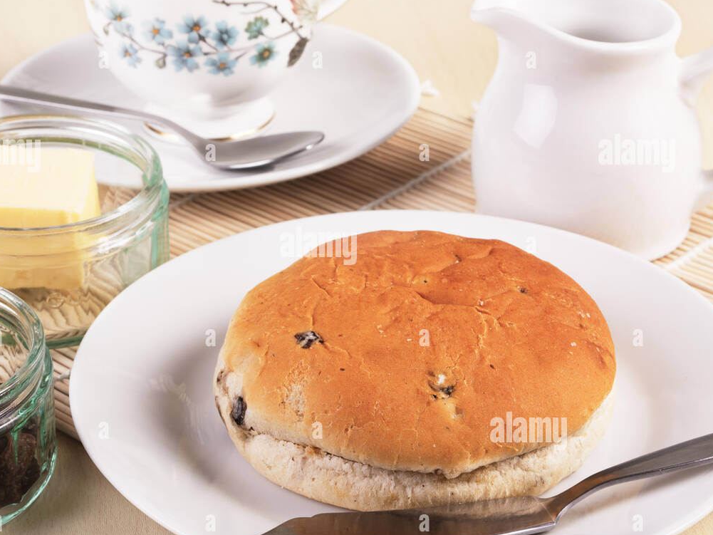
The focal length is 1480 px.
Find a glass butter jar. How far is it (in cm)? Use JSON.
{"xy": [53, 250], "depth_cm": 43.3}
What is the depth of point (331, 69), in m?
0.573
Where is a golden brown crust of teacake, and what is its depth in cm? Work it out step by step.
Location: (419, 351)
Opposite edges: (221, 357), (613, 345)
Size in pixels = sqrt((613 - 221)^2 + (357 - 345)^2) = 392 px
Real size: about 10.0 cm
Distance = focal length * real size / size in pixels = 1480 * 10.0 / 392 = 37.8 cm
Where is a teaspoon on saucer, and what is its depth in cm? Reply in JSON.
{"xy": [200, 144], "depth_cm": 50.8}
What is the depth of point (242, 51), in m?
0.506
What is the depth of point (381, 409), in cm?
36.3
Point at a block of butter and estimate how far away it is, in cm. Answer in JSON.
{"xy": [21, 206], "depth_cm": 43.8}
